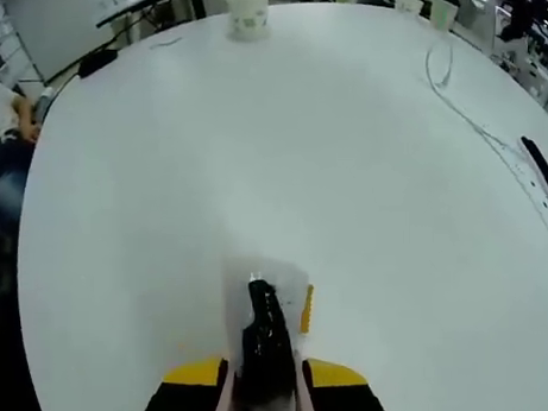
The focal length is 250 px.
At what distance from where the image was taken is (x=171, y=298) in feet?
0.480

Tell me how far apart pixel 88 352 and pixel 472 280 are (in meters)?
0.299

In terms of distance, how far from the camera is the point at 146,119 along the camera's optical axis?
248 mm

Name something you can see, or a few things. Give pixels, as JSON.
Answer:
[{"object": "thin cable", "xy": [476, 128]}]

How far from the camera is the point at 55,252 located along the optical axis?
0.543 ft

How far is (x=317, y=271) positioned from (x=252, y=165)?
9.9cm

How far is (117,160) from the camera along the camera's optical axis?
0.217 metres

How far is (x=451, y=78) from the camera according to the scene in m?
0.320

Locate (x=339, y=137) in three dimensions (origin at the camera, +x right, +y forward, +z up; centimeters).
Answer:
(5.9, 21.9, 6.4)

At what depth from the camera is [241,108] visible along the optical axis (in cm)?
24.4

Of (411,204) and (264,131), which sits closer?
(411,204)

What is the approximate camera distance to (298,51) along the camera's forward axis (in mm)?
324

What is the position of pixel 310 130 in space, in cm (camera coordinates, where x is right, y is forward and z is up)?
(3.4, 22.4, 7.0)

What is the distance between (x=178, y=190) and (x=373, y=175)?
158 mm

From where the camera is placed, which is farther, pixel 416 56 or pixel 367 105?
pixel 416 56

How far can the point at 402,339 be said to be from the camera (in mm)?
129

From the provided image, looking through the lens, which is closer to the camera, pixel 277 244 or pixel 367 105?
pixel 277 244

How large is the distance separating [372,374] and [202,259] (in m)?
0.134
